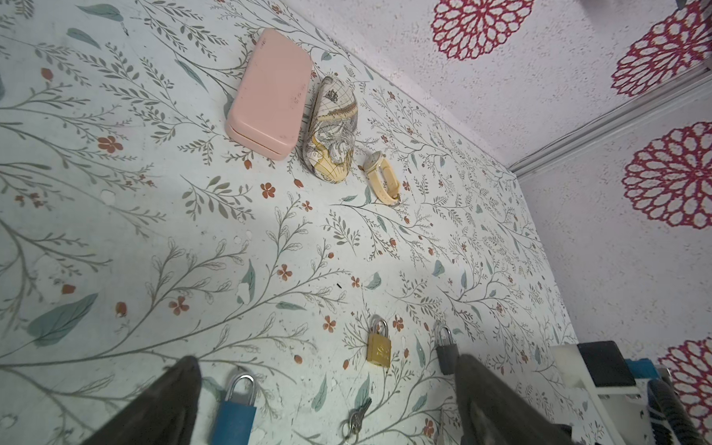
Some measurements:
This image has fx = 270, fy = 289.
> Depth of the surface at (318,33) from the viewer? Round it.
0.44 metres
> Depth of the blue padlock at (234,415) from the viewer? Round it.
0.17 metres
> Depth of the surface at (124,319) from the viewer? Round it.
0.16 metres
